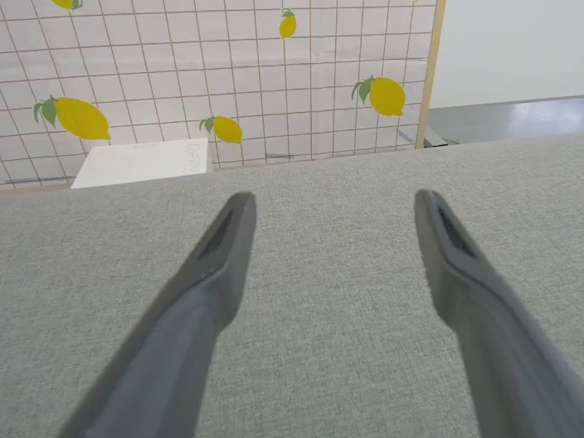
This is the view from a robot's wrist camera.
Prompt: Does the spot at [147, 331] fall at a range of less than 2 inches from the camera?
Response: no

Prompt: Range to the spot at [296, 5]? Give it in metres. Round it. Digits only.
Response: 0.69

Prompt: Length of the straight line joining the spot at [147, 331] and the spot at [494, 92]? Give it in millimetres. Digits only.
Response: 1210

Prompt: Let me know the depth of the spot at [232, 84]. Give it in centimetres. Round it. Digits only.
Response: 77

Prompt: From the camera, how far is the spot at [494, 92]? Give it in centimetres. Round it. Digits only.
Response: 106

